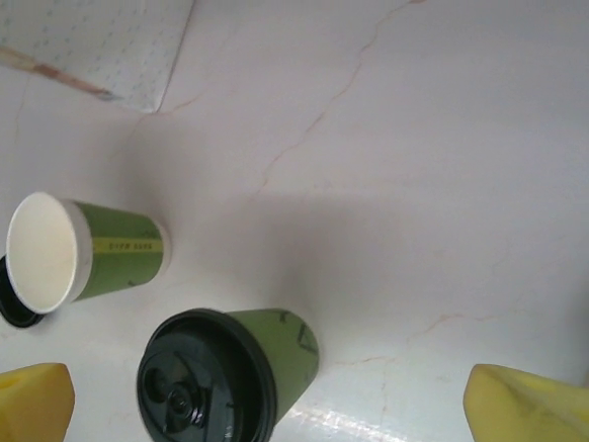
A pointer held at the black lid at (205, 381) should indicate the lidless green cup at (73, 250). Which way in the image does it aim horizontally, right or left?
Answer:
left
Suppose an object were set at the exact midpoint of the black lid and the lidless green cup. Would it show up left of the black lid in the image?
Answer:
yes
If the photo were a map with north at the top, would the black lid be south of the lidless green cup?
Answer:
yes
